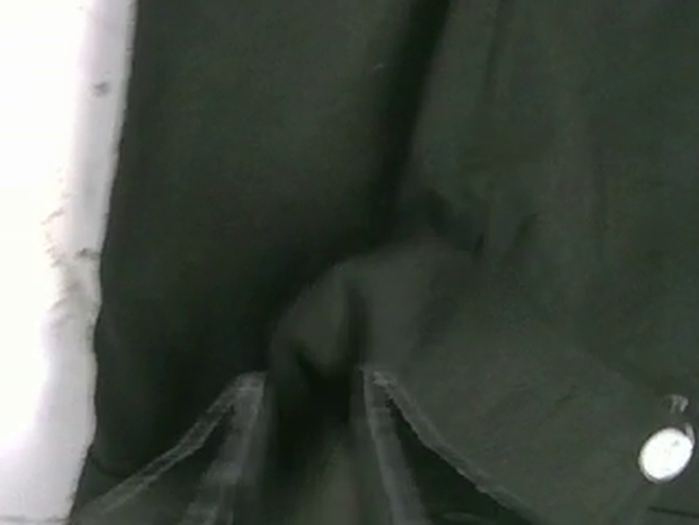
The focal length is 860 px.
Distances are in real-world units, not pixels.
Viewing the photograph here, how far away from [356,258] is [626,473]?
82 millimetres

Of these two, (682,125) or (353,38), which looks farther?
(682,125)

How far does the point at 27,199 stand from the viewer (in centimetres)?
16.8

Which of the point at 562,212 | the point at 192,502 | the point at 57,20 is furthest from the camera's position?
the point at 562,212

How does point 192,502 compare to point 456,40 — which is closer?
point 192,502

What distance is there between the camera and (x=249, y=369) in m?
0.173

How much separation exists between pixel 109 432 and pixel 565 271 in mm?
103

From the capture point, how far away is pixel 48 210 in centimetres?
17.0

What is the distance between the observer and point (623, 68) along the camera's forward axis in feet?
0.620

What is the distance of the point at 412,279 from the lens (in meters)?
0.169

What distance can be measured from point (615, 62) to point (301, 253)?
3.18 inches

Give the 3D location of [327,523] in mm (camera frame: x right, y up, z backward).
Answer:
(-5, -53, -172)

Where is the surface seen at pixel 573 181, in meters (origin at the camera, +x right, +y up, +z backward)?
(0.048, 0.017, -0.186)

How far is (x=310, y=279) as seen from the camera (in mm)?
175

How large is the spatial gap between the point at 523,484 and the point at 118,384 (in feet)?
0.287

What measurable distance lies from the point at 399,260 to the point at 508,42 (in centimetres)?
5.1

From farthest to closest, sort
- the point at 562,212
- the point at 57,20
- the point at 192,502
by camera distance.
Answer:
the point at 562,212
the point at 57,20
the point at 192,502

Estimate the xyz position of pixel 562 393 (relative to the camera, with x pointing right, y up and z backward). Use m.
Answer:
(0.046, -0.028, -0.185)

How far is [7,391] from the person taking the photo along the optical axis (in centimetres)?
17.5

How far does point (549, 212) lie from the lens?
0.183 m

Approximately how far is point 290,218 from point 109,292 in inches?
1.55

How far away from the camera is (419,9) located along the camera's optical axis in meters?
0.175

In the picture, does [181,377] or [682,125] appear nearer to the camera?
[181,377]
